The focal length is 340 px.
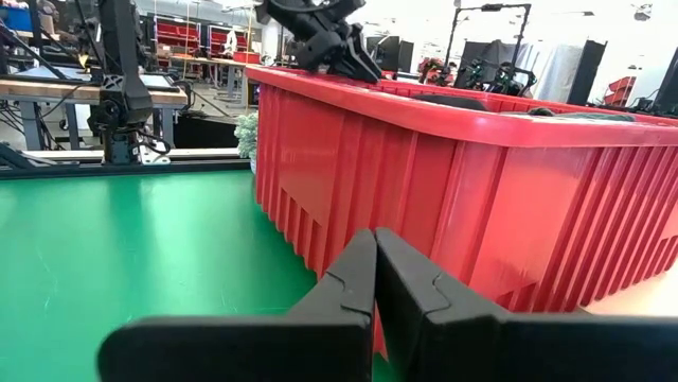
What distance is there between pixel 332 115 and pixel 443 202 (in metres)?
0.14

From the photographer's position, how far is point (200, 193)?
23.45 inches

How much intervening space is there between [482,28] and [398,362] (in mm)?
4279

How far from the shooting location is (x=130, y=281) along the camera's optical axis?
35.3cm

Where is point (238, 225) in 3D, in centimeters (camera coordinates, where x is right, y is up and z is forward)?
(-14.2, -5.1, 50.3)

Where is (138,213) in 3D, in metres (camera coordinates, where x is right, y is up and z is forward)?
(-0.289, -0.034, 0.498)

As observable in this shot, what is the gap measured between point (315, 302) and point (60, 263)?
43.0cm

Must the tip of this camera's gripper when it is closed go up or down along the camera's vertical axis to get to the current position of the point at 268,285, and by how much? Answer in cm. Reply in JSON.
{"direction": "down", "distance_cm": 8.6}

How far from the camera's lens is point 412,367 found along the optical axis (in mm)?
68

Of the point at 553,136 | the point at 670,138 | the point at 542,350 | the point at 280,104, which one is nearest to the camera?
the point at 542,350

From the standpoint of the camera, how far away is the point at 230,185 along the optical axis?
65.0 cm

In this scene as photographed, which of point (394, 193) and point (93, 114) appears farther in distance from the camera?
point (93, 114)

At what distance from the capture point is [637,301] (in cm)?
38.6

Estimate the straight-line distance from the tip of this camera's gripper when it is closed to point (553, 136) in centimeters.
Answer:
15.3

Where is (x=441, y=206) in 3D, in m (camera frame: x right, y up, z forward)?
(0.064, -0.010, 0.208)

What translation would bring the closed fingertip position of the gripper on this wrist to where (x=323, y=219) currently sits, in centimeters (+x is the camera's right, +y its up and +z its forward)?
(-2.2, -0.9, 22.0)

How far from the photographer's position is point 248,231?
48.9 centimetres

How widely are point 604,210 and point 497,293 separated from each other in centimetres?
13.2

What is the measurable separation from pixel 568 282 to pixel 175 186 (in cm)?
59.2

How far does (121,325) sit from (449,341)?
0.34 metres

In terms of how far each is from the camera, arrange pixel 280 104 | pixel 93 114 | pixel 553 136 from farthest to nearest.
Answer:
pixel 93 114, pixel 280 104, pixel 553 136

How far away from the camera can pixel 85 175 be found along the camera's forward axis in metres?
0.61

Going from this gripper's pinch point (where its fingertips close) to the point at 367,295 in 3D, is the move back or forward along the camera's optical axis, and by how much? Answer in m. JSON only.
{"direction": "back", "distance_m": 0.045}

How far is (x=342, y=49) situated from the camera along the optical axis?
506 millimetres

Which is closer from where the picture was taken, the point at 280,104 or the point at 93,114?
the point at 280,104

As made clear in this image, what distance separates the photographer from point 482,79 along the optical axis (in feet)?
10.84

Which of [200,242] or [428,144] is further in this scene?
[200,242]
